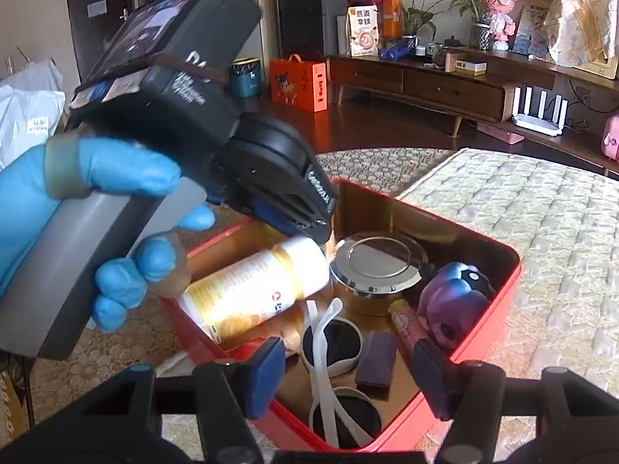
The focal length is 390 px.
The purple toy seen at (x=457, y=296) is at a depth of 0.223 m.
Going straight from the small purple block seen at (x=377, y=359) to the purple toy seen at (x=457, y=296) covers 0.062 m.
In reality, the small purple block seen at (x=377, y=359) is 0.022 m wide.
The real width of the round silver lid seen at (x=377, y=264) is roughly 0.066 m.
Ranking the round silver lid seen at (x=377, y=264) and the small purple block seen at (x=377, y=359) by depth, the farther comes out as the round silver lid.
